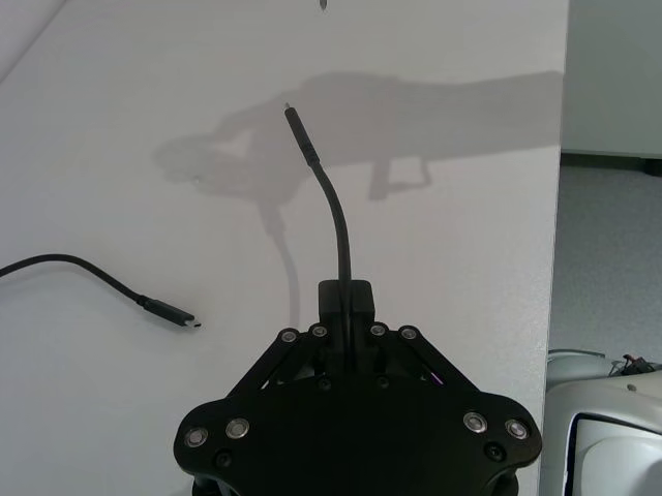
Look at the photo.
> In this picture, how far from the camera is the surface at x=598, y=350 (inches)? Reply in plain English.
41.3 inches.
> Check whether the distance from the camera to the surface at x=189, y=351 is below 20 inches. Reply YES or NO.
YES
> Which one is more distant from the lens: the surface at x=171, y=355 or the surface at x=391, y=47? Reply in plain English.
It's the surface at x=391, y=47.
> Where along the depth axis is the surface at x=450, y=225, counting from the camera (inches)? Reply in plain English.
The camera is 9.9 inches from the surface at x=450, y=225.
> Say whether the surface at x=273, y=171 is located less than 6 inches from the camera that shot this. Reply YES or NO.
NO
> From this vantage point, how far off is the surface at x=239, y=288 (inches)? Reply in plain English.
9.6 inches.
